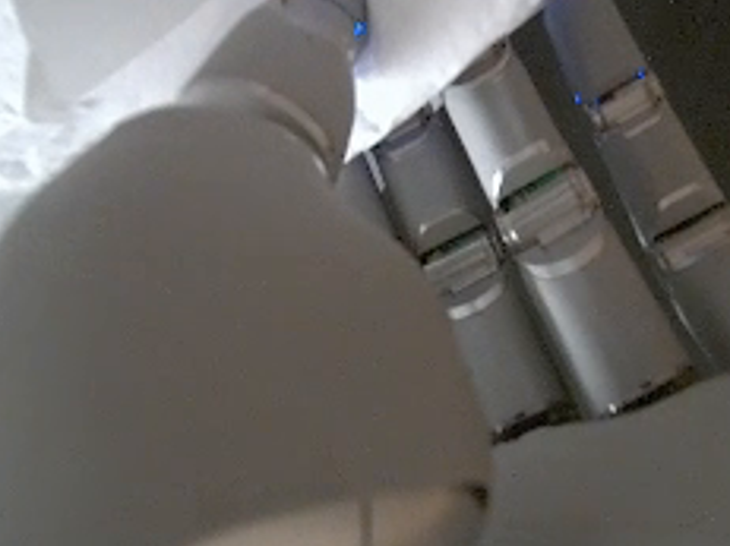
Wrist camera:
What's farther from the viewpoint: the spot at pixel column 677, row 42 or the spot at pixel column 447, row 235?
(1) the spot at pixel column 677, row 42 (2) the spot at pixel column 447, row 235
=> (1)
how about the spot at pixel column 699, row 194, is it farther than 300 mm from the camera
(1) Yes (2) No
=> (2)
What's the distance from my viewpoint to the spot at pixel column 728, row 39?
(1) 3780 mm (2) 459 mm (3) 927 mm (4) 1872 mm
=> (2)
Could you work out the distance between the spot at pixel column 728, row 39 and the spot at pixel column 677, row 42?
(1) 19 mm (2) 35 mm (3) 64 mm (4) 115 mm
=> (2)
